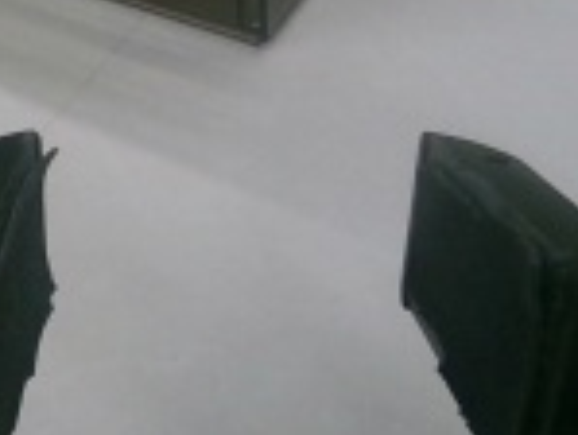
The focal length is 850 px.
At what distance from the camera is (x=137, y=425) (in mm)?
170

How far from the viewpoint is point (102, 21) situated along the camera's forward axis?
0.796ft

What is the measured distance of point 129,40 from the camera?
23.7cm

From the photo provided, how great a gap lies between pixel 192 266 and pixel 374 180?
0.049 metres

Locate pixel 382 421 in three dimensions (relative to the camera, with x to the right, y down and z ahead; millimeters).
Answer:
(17, 40, 173)

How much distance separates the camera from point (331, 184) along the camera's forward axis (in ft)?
0.678

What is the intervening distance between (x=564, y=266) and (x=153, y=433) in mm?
112

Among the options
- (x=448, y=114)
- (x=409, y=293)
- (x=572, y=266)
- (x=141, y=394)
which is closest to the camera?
(x=572, y=266)

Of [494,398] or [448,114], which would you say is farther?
[448,114]

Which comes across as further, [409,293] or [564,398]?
[409,293]

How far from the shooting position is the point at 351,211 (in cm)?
20.2

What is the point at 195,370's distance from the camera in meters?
0.178

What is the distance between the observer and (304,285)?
0.624 feet

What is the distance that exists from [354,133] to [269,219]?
0.111ft

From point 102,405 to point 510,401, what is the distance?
0.353 feet

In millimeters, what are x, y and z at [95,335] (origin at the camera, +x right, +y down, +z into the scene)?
(-43, 26, 182)

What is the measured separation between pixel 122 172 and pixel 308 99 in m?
0.053

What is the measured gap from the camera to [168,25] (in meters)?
0.242

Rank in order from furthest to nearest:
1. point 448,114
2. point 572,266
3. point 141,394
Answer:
1. point 448,114
2. point 141,394
3. point 572,266

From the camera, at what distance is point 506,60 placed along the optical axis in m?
0.231

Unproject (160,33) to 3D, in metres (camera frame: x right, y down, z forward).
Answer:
(-0.037, -0.053, 0.239)

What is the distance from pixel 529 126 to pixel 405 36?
4.3cm

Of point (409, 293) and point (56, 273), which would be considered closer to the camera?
point (409, 293)
